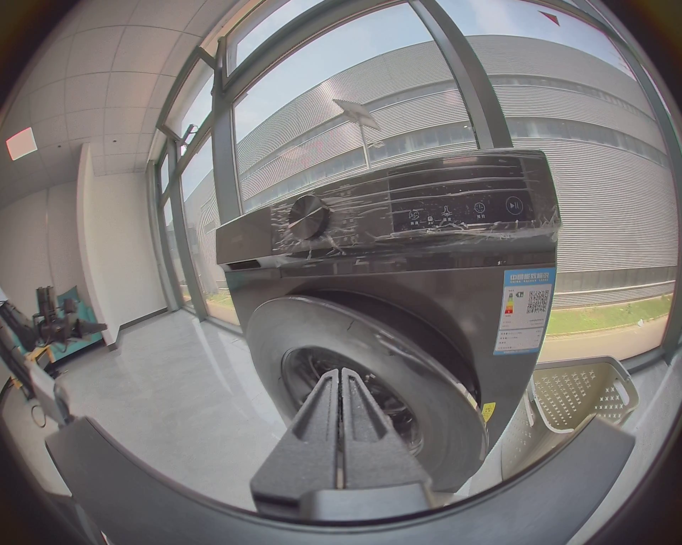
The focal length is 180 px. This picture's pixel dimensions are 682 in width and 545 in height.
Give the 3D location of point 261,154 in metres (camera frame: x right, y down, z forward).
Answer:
(-0.502, -0.764, 1.019)

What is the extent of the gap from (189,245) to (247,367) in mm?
1873

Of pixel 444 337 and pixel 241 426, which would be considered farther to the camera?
pixel 241 426

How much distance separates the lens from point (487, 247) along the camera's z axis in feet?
0.504

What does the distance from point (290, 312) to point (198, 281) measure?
2.543m

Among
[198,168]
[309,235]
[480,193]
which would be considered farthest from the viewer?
[198,168]

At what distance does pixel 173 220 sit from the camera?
1816 millimetres

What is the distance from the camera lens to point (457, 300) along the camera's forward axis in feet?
0.607

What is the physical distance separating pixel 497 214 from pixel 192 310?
142.51 inches

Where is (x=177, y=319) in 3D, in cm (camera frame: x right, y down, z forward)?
(-258.7, 75.9, 231.5)

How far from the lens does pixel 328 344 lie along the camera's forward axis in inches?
8.90

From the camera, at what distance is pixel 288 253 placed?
266mm

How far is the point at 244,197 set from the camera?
1.194 meters

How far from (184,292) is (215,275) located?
1.773 metres

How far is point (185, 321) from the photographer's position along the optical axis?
2.222 meters

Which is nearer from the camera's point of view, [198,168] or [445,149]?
[445,149]

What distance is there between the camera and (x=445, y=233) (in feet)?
0.547

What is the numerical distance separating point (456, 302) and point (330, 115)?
3.247ft

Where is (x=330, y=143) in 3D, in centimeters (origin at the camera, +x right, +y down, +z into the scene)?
(-4.5, -62.1, 78.2)

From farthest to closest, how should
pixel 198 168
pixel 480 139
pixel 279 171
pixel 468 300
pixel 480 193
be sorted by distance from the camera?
pixel 198 168, pixel 279 171, pixel 480 139, pixel 468 300, pixel 480 193

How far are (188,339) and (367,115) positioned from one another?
2508 millimetres

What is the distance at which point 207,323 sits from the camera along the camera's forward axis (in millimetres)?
2058
